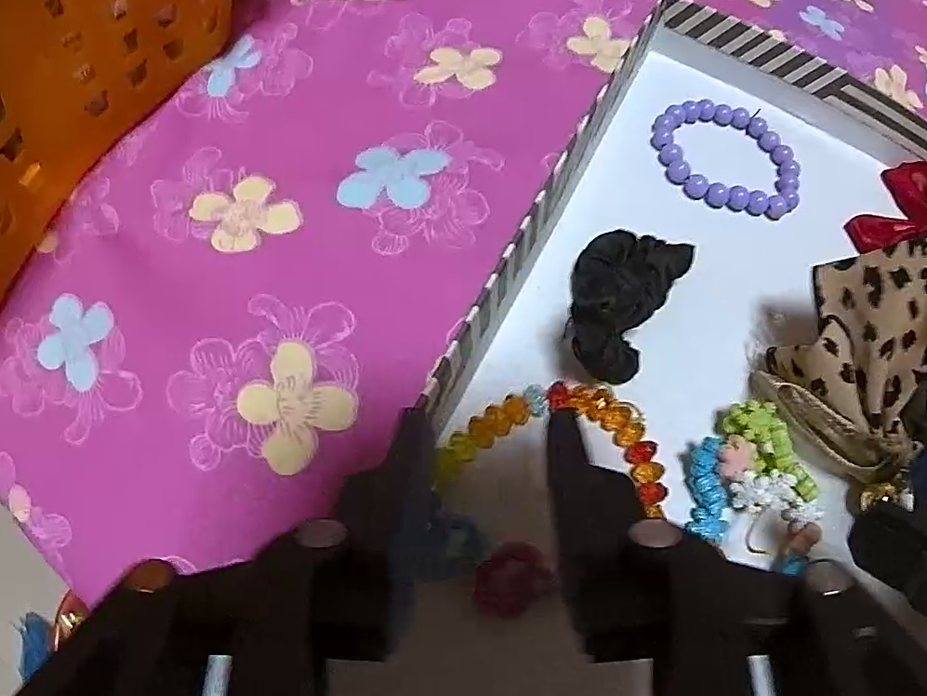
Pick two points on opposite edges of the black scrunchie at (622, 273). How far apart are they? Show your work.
Real size ≈ 2.8 cm
Opposite edges: (572, 276), (651, 316)
Size in the image = √((651 - 572)² + (316 - 276)²) = 89 px
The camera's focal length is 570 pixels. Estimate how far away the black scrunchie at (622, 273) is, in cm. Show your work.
Distance = focal length × real size / size in the image = 570 × 2.8 / 89 = 17.9 cm
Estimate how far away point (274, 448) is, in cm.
15.8
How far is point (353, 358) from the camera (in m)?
0.175
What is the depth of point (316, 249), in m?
0.195
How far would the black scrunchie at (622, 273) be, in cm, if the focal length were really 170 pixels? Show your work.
Distance = focal length × real size / size in the image = 170 × 2.8 / 89 = 5.3 cm
